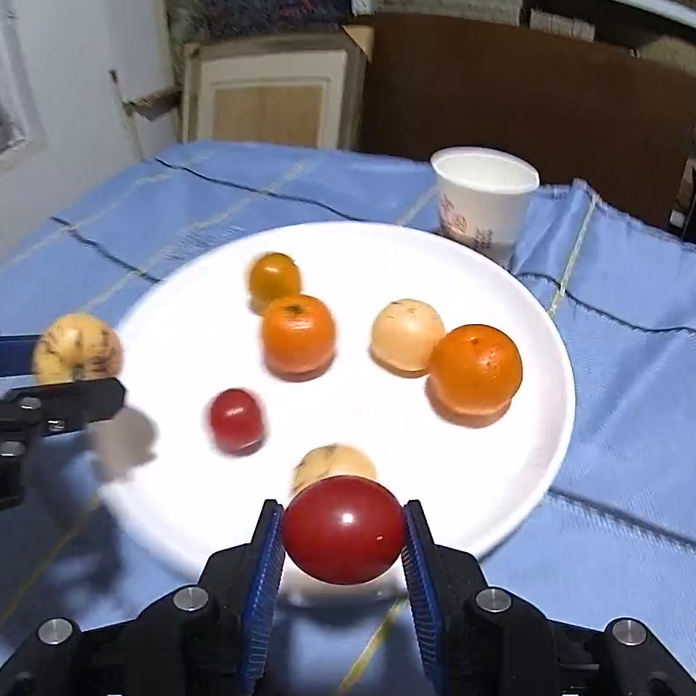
<question>With the gripper at the image centre, which of its sides is less likely to bump the paper cup, left or right?</question>
<answer>Left.</answer>
<question>To centre the big orange fruit at column 475, row 372 in a zoomed-in view, which direction should the image itself be dragged, left or right?</question>
<answer>Left.</answer>
<question>To move the paper cup to the centre of the picture, should it be slid left or right?</question>
<answer>Left.</answer>
<question>After a horizontal mirror of the image, is the big orange fruit at column 475, row 372 found to the right or left of the red tomato at column 342, row 527?</question>
<answer>Left.</answer>
<question>Turning the picture 90 degrees anticlockwise into portrait, which half would hold the plate at column 189, row 500, the bottom or top?</question>
<answer>Bottom.</answer>
<question>A robot must reject the incorrect claim about distance to the camera. Which does it reject: the paper cup is nearer or the red tomato at column 342, row 527 is nearer?</question>
<answer>The paper cup is nearer.</answer>
